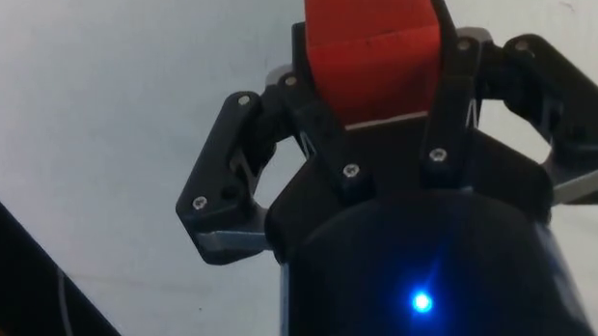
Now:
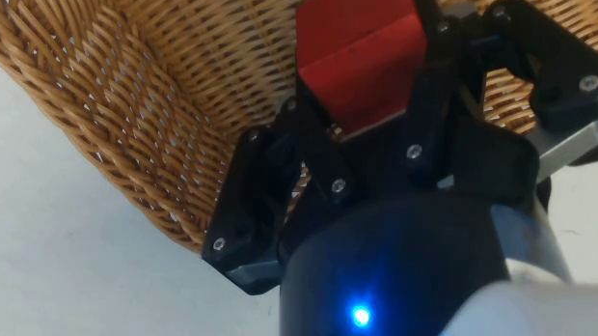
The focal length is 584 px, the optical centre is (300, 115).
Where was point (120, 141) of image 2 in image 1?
out of view
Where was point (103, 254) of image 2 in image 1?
out of view
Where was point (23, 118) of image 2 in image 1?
out of view
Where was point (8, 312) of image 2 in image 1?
[5, 9]
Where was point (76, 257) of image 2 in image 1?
out of view
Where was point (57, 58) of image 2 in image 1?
out of view
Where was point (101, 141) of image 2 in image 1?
out of view
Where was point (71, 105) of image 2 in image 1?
out of view
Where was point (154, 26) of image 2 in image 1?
out of view
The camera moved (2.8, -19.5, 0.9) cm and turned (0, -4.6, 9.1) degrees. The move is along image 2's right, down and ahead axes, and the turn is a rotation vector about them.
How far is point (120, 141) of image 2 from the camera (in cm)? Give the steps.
Match in image 1: out of view, so can't triangulate
Depth by eye ≈ 26.6 cm
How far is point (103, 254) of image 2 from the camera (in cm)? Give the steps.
Match in image 1: out of view, so can't triangulate
Depth by eye ≈ 40.6 cm
